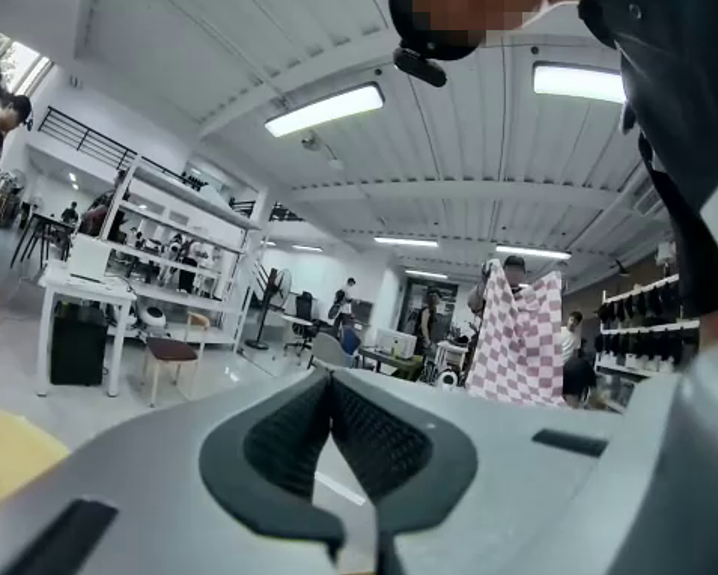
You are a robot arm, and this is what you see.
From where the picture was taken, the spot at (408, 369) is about 243cm away.
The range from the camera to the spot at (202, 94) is 162cm.
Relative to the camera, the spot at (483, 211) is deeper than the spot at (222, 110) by 141cm.
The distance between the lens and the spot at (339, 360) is 217cm.
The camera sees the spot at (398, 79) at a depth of 140cm.
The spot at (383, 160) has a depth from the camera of 259cm.
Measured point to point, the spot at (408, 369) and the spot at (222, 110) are 366cm apart.
